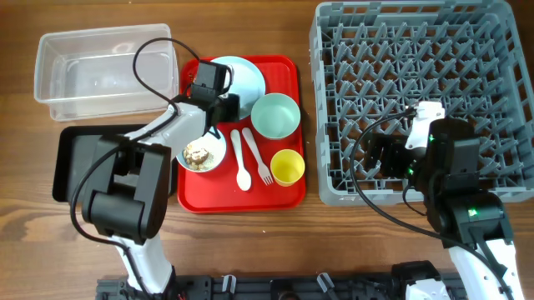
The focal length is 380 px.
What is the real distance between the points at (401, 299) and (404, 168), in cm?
26.1
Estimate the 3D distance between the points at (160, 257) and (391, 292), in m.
0.427
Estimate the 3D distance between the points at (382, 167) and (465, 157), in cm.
15.7
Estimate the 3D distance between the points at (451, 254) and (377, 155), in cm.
20.4
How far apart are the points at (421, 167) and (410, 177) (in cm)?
2.7
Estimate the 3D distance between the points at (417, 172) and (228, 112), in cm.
43.2
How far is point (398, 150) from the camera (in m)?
0.627
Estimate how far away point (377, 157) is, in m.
0.651
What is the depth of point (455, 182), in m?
0.517
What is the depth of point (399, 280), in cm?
70.1
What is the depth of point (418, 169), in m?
0.595
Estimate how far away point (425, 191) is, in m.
0.561
